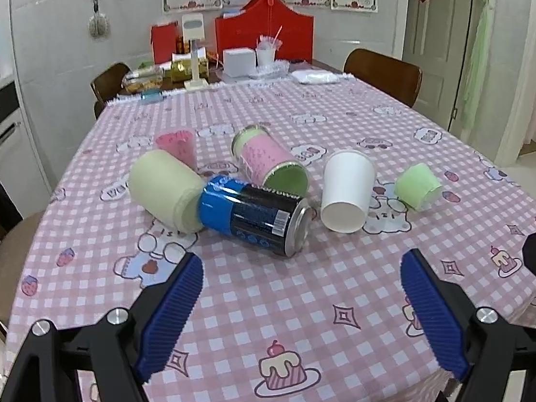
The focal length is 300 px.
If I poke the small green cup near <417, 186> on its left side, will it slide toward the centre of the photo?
No

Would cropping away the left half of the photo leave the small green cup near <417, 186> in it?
Yes

